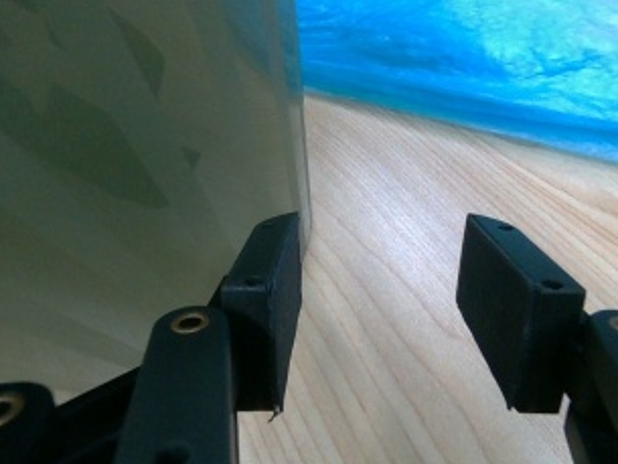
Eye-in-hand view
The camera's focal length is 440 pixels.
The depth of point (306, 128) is 0.23 metres.
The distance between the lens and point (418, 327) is 0.17 metres.
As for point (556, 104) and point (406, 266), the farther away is point (556, 104).
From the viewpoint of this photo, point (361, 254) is 0.19 metres away.
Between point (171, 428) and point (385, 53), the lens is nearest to point (171, 428).
